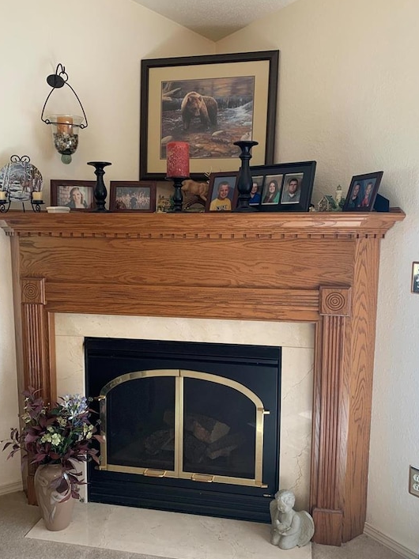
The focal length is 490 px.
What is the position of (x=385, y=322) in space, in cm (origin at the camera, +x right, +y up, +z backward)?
(71, -17, -201)

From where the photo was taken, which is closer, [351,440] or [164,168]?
[351,440]

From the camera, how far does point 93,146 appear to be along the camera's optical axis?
2.44m

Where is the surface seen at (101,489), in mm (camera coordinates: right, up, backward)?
(-518, -1009, -2298)

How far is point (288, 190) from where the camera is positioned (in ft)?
6.74

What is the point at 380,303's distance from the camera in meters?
2.02

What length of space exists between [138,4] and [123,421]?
204 centimetres

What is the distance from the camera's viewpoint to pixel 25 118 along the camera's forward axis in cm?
228

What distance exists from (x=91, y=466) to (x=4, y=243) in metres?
1.14

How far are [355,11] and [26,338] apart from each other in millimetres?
1989

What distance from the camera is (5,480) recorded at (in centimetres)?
236

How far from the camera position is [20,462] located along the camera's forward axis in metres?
2.40

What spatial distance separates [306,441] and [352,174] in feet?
3.82

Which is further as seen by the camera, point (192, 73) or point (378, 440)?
point (192, 73)

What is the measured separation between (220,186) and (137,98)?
0.78 meters

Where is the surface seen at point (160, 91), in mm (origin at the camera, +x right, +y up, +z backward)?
(-248, 951, -2522)

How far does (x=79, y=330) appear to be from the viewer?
225 centimetres

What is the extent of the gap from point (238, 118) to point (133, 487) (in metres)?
1.86

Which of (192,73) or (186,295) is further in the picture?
(192,73)

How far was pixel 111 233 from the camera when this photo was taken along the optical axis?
2.09m

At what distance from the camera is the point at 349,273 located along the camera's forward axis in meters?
1.96
